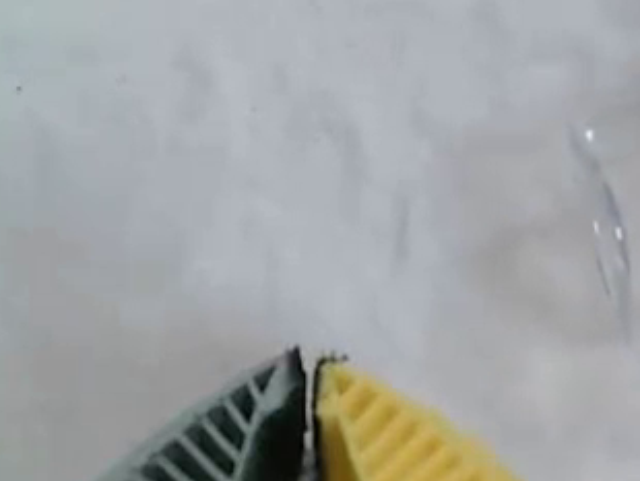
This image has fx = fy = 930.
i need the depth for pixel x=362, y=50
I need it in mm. 187 millimeters.
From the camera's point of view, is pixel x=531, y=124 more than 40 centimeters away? No.
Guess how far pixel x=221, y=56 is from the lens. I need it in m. 0.199 meters.
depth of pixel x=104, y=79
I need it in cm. 20.8 centimeters.
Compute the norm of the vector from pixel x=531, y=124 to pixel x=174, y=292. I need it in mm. 77 millimeters.
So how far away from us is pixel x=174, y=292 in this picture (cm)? 18.6 centimeters.
